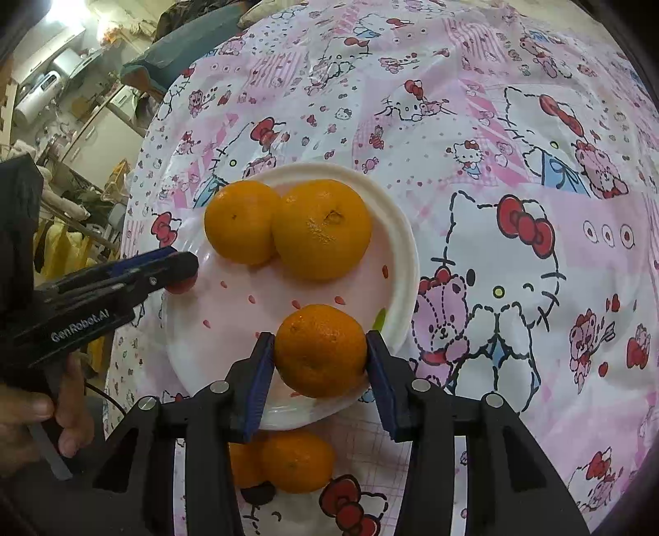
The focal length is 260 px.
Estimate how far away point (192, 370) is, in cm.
16.0
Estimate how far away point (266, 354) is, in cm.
9.8
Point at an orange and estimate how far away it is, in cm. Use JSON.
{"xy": [320, 351], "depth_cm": 9.9}
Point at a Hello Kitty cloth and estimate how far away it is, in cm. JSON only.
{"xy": [515, 165], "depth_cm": 13.1}
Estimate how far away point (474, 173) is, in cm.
14.4
